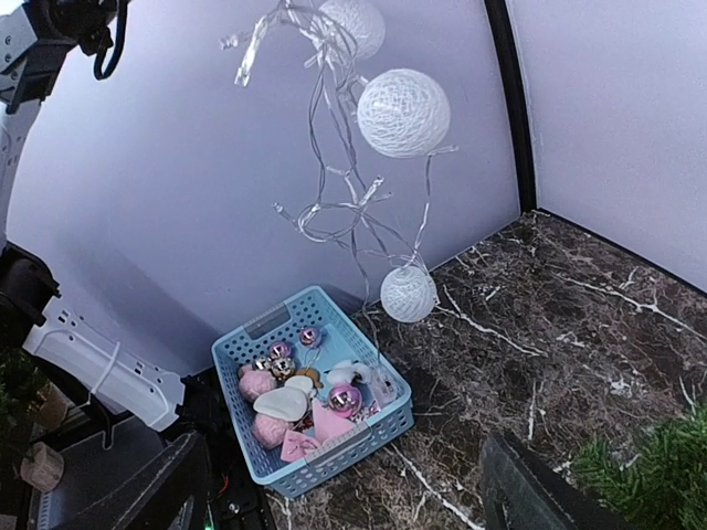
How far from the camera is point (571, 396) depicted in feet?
1.319

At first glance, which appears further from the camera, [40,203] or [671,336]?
[40,203]

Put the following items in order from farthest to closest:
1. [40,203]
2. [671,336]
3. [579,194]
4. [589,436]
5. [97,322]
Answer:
1. [579,194]
2. [97,322]
3. [40,203]
4. [671,336]
5. [589,436]

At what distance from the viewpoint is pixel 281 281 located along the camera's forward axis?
0.641 m

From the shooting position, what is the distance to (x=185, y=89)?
1.494 ft

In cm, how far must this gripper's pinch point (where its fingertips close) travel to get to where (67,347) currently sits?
35.9

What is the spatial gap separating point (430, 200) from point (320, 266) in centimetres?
24.1

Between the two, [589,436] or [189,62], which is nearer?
[589,436]

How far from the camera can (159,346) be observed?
1.965 feet

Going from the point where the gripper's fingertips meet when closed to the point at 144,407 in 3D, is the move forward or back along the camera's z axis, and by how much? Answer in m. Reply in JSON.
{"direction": "forward", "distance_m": 0.275}

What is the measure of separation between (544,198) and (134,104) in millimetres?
798

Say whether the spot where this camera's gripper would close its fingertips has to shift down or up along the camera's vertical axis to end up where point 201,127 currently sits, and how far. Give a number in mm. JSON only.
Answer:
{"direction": "up", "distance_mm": 248}

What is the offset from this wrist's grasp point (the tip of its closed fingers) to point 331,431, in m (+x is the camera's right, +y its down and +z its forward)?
(-0.016, 0.167, 0.376)

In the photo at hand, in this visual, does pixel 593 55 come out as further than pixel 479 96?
No

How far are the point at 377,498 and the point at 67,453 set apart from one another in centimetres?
64.3

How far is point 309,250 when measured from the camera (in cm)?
63.9

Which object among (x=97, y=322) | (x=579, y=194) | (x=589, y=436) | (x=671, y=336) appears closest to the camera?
(x=589, y=436)

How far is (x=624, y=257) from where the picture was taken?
1.784 ft

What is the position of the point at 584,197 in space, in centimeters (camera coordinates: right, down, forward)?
(47.3, -13.5, 63.1)

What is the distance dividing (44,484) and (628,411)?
37.96 inches

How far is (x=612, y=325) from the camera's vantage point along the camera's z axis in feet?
1.496

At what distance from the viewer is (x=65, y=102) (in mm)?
389

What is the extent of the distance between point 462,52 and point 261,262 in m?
0.518

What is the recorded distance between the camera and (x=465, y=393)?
1.541ft

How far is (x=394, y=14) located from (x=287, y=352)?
58.6 centimetres

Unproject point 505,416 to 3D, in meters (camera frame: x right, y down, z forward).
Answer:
(0.203, 0.189, 0.421)

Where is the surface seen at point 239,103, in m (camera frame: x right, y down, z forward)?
(-0.149, -0.233, 0.494)
